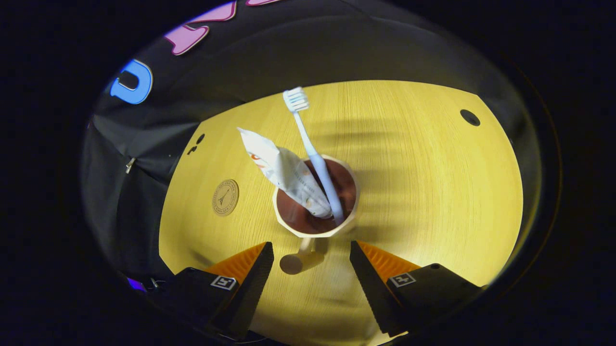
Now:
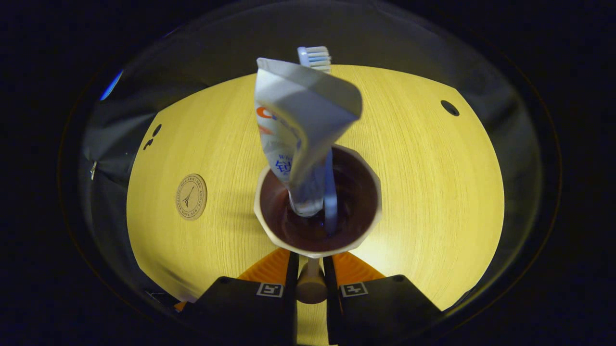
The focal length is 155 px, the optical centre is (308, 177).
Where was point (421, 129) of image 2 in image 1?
[434, 143]
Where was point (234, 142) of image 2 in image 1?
hidden
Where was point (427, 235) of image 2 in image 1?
[425, 253]
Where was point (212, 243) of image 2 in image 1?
[235, 235]
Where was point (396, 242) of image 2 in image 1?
hidden
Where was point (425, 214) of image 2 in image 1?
[426, 231]
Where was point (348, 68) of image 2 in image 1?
[365, 84]
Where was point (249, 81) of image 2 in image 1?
[280, 100]
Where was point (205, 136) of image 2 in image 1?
[242, 149]
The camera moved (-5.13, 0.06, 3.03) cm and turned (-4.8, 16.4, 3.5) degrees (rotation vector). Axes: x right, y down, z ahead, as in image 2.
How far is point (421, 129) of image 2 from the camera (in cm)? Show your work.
Same point in image 1: (434, 143)
Lens distortion: too large to triangulate
Depth by eye ≈ 20.4 cm
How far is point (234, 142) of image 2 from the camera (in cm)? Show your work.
Same point in image 1: hidden, so can't triangulate
Depth by eye ≈ 23.7 cm
